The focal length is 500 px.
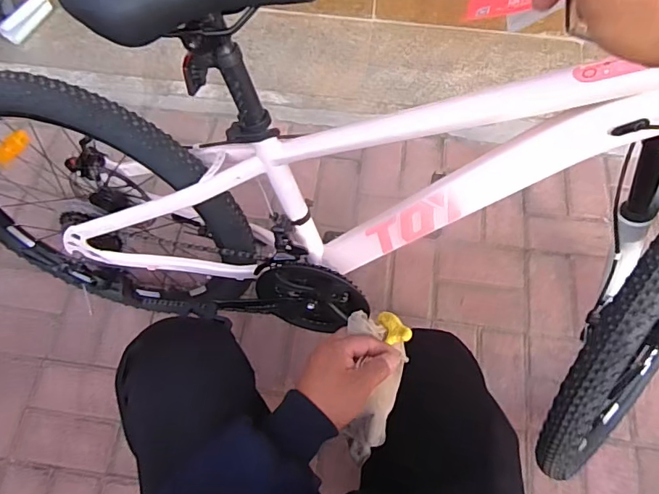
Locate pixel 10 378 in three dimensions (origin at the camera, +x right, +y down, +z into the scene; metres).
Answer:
(-0.641, 0.266, 0.976)

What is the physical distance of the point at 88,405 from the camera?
93.9 cm

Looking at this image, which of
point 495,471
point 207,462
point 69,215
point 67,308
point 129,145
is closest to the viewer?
point 207,462

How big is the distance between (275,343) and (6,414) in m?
0.54

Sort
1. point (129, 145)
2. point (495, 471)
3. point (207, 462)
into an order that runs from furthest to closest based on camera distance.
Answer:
1. point (129, 145)
2. point (495, 471)
3. point (207, 462)

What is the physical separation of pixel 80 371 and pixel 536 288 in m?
0.98

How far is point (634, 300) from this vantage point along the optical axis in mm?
556

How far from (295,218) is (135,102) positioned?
86.5 centimetres

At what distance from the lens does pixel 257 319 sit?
103.9 cm

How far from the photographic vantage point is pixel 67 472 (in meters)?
0.89

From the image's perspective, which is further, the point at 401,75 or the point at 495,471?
the point at 401,75

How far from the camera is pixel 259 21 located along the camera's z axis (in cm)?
149.5

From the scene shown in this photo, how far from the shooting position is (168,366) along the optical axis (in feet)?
1.73

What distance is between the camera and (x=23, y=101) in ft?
2.07

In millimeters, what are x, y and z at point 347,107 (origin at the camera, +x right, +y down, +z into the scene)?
(49, -371, 1361)

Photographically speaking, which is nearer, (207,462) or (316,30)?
(207,462)

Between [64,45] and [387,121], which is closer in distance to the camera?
[387,121]

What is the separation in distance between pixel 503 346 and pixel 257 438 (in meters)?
0.71

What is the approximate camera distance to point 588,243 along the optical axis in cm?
118.0

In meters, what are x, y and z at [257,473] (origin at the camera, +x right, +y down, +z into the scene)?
(-0.067, 0.210, 0.445)

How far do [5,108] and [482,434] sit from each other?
73.2cm

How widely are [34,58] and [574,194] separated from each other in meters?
1.53

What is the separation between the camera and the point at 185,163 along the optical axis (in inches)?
26.82
